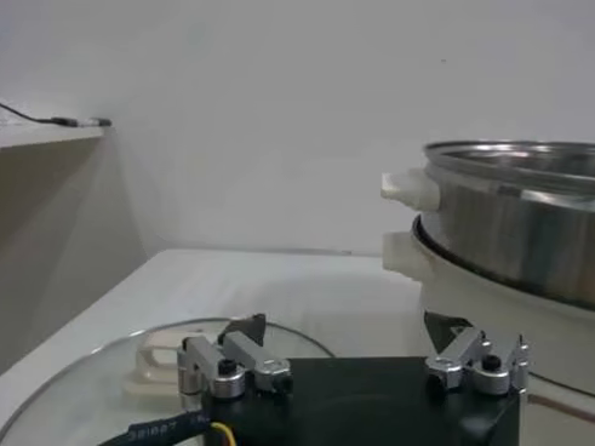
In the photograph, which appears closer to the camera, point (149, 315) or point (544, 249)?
point (544, 249)

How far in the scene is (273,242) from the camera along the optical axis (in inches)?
28.94

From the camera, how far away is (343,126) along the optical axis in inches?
26.08

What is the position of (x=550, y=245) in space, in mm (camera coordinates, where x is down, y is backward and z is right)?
(13, -221, 147)

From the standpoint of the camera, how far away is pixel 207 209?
2.420ft

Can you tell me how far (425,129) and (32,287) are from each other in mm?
825

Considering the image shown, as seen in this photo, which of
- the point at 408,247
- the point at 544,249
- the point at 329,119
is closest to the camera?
the point at 544,249

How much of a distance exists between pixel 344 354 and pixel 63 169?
24.75 inches

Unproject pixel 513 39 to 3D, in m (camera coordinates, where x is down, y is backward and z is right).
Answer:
(-0.278, -0.588, 0.328)

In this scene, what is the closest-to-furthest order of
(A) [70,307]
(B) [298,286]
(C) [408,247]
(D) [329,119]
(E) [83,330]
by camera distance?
(C) [408,247] < (E) [83,330] < (B) [298,286] < (D) [329,119] < (A) [70,307]

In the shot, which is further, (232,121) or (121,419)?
(232,121)

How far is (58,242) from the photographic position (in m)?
0.801

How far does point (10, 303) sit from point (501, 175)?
0.969 m

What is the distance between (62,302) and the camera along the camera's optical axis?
83.9 cm

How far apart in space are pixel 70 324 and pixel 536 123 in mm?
727

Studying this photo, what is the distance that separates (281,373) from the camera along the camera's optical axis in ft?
0.480

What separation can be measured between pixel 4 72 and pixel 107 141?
8.14 inches

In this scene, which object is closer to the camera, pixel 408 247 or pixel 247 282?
pixel 408 247

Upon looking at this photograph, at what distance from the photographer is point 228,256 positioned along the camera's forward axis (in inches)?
28.02

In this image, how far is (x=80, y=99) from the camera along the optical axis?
28.29 inches

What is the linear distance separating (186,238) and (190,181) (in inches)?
4.27

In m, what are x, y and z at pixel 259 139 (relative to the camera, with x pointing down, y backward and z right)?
(-0.141, -0.689, -0.063)

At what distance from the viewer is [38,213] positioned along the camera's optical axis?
79.0cm
